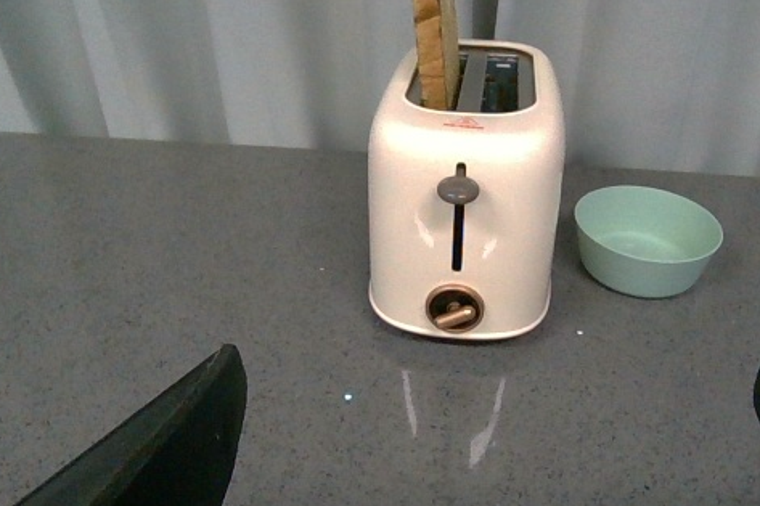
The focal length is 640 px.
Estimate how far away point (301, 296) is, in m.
0.508
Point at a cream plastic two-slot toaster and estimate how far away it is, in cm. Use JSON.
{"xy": [461, 179], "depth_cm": 36.8}
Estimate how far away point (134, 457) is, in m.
0.073
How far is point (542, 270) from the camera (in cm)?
43.0
